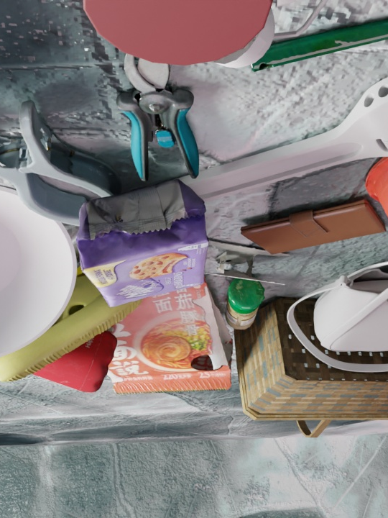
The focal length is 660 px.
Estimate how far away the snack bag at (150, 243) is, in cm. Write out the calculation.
Edges: (79, 257), (205, 227)
Real size ≈ 10.8 cm
Size in the image = √((205 - 79)² + (257 - 227)²) = 130 px
Depth = focal length × real size / size in the image = 660 × 10.8 / 130 = 54.8 cm
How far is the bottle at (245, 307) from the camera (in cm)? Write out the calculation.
Edges: (244, 279), (244, 329)
Real size ≈ 6.1 cm
Size in the image = 329 - 279 = 50 px
Depth = focal length × real size / size in the image = 660 × 6.1 / 50 = 80.5 cm
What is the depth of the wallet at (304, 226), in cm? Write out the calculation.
Edges: (248, 238), (376, 212)
Real size ≈ 12.5 cm
Size in the image = √((376 - 248)² + (238 - 212)²) = 131 px
Depth = focal length × real size / size in the image = 660 × 12.5 / 131 = 63.0 cm
